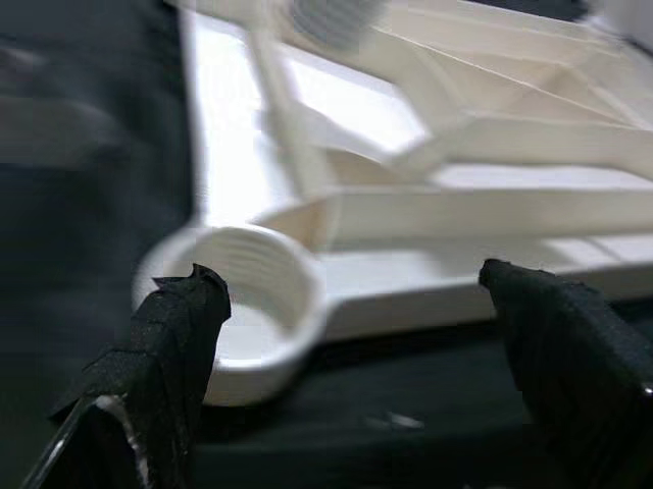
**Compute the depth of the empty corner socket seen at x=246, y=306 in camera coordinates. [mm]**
161mm

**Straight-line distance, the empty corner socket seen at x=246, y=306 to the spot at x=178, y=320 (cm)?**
8.9cm

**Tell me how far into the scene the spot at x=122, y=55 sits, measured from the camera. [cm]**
24.7cm

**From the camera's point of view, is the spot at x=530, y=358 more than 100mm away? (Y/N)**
N

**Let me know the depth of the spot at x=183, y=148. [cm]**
20.9cm

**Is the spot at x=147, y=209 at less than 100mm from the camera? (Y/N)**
N

